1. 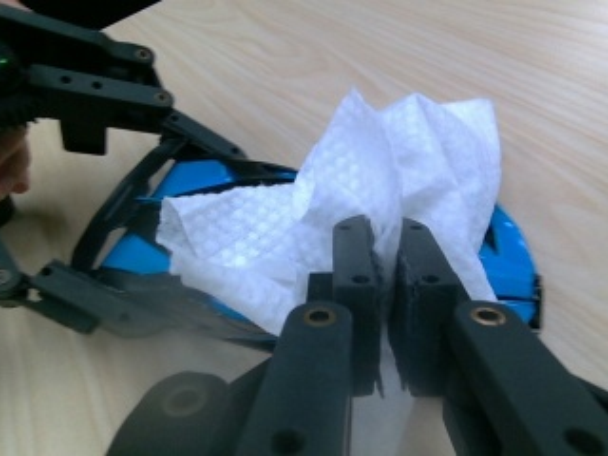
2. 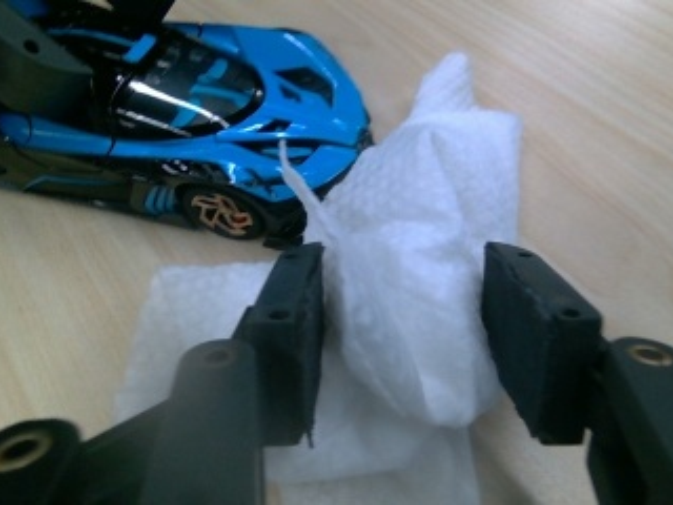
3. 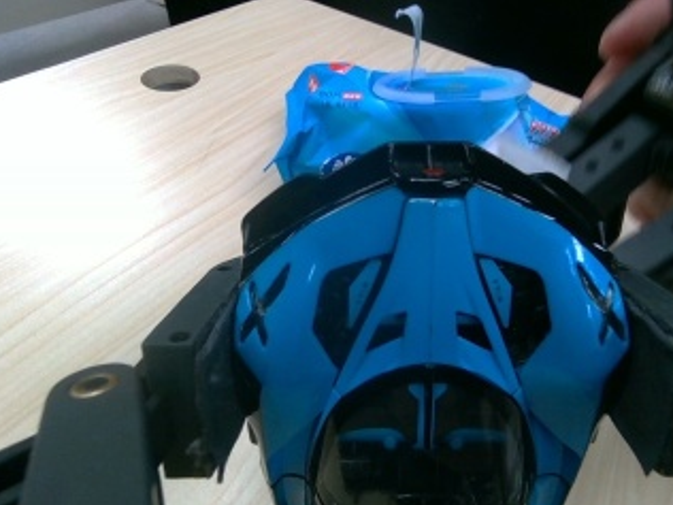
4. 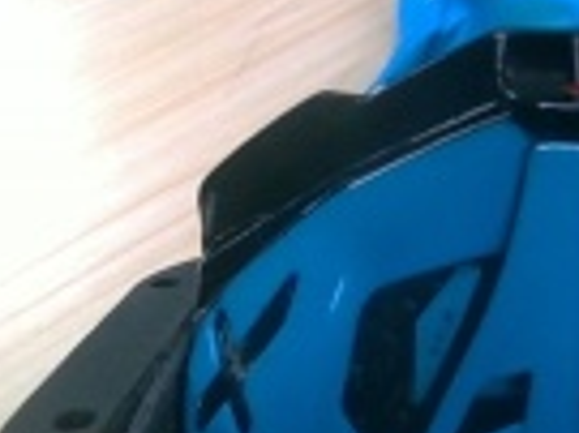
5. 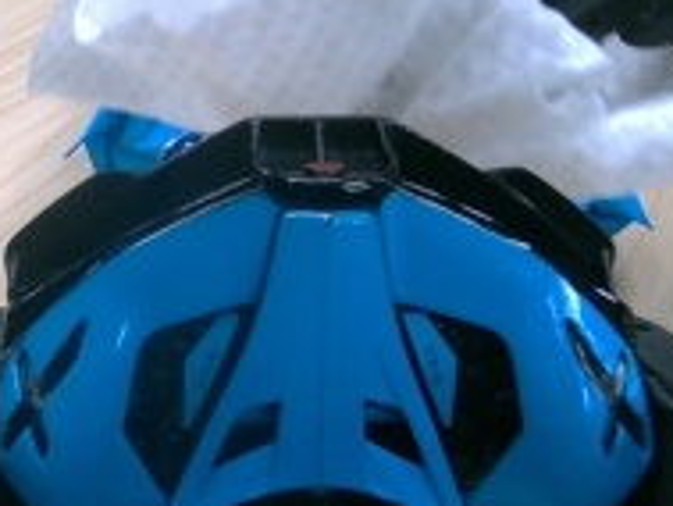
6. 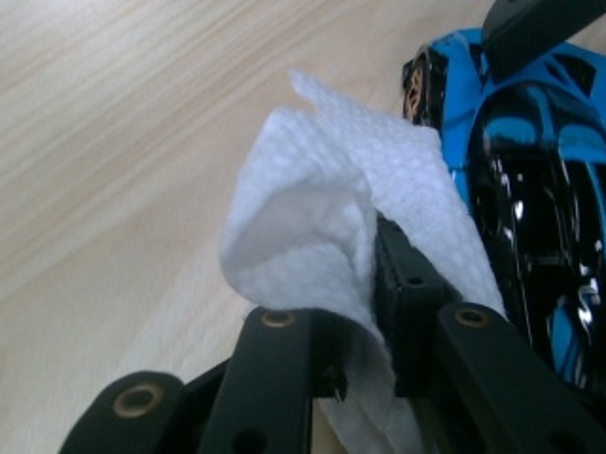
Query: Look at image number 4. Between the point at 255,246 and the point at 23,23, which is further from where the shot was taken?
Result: point at 23,23
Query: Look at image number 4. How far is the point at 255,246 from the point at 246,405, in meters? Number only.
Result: 0.012
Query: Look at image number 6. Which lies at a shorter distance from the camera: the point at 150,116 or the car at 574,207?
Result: car at 574,207
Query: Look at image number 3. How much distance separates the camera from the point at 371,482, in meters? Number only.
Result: 0.072
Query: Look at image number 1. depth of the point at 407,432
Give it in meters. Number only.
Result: 0.095
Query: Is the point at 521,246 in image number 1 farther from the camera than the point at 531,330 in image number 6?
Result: yes
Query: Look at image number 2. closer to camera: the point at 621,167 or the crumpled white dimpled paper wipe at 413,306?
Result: crumpled white dimpled paper wipe at 413,306
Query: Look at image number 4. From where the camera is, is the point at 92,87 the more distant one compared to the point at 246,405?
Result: yes
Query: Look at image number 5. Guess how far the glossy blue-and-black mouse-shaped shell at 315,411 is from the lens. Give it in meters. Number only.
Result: 0.067
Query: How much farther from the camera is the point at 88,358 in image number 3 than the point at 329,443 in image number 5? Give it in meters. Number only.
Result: 0.167
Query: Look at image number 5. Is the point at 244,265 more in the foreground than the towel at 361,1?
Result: yes
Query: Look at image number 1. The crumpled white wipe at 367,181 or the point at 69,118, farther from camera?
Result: point at 69,118
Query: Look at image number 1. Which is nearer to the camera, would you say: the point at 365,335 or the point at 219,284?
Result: point at 365,335
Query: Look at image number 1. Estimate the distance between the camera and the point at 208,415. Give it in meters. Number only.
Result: 0.053
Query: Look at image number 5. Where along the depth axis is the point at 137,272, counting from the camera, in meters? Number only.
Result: 0.067
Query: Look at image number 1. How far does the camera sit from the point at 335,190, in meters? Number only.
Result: 0.100
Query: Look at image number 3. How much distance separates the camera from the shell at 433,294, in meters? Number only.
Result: 0.067
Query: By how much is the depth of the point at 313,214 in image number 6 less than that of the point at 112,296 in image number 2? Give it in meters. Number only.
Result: 0.040
